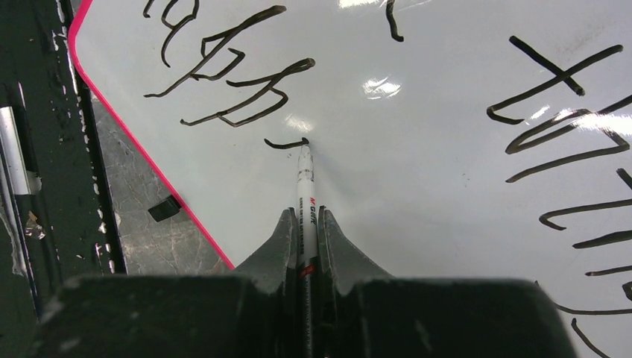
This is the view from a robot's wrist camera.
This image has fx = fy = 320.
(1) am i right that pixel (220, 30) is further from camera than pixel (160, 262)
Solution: no
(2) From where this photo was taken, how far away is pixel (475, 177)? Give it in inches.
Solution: roughly 6.3 inches
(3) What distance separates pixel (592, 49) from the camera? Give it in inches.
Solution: roughly 4.9 inches
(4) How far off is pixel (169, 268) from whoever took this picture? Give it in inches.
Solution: roughly 11.0 inches
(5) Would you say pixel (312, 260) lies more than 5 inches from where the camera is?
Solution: no
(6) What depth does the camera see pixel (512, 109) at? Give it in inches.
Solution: roughly 5.6 inches
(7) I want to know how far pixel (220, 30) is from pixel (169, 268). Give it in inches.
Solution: roughly 8.0 inches
